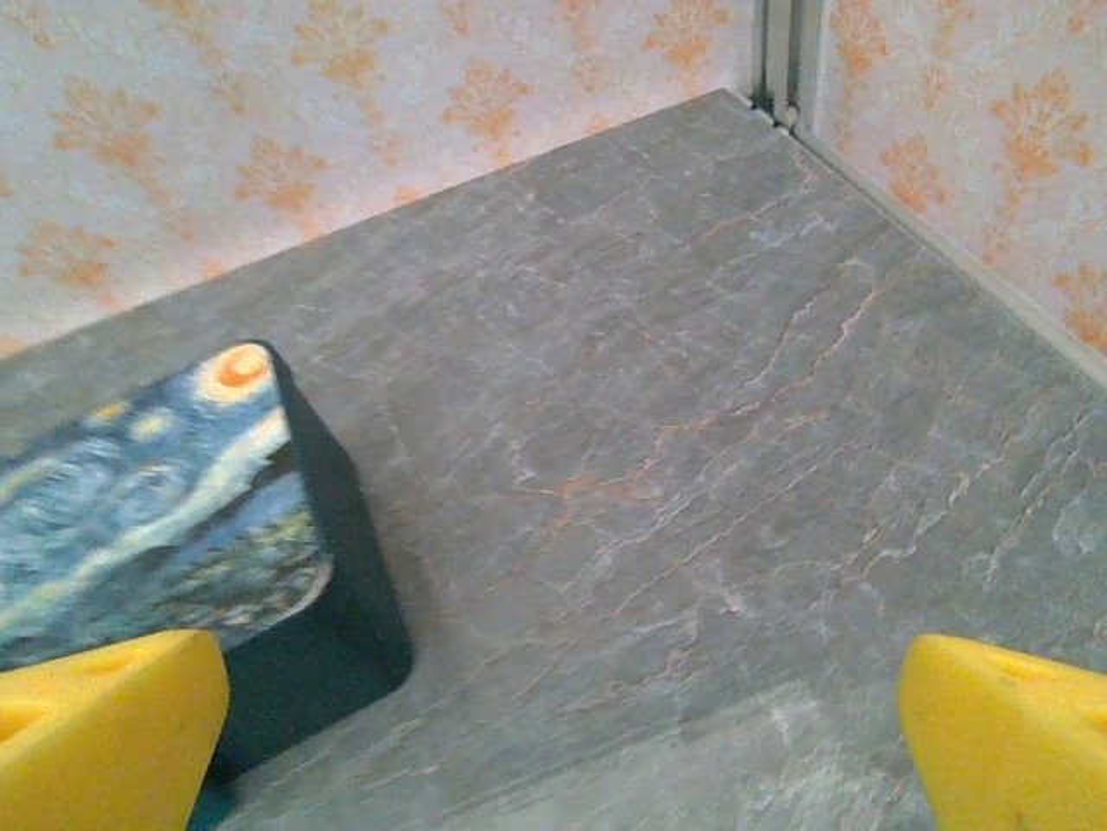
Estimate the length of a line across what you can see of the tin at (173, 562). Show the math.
Physical span: about 14.6 cm
Edge pixels: (77, 419), (295, 743)
Span in the image = sqrt((295 - 77)^2 + (743 - 419)^2) = 391 px
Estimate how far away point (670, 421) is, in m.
0.295
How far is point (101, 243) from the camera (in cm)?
42.6
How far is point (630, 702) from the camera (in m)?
0.225
